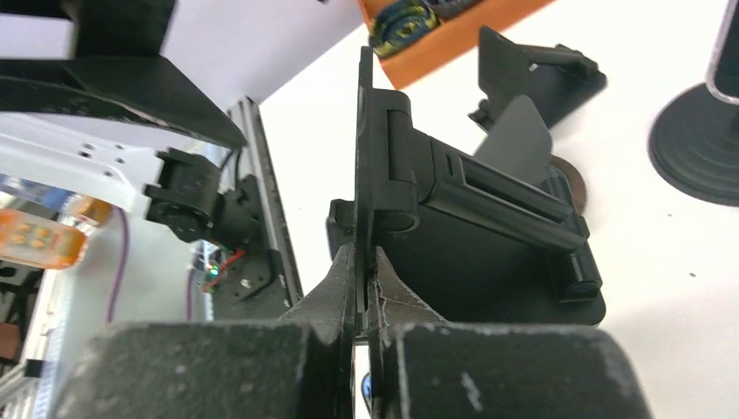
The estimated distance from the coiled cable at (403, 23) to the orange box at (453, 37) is 3.1 in.
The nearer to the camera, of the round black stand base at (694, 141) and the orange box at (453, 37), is the round black stand base.
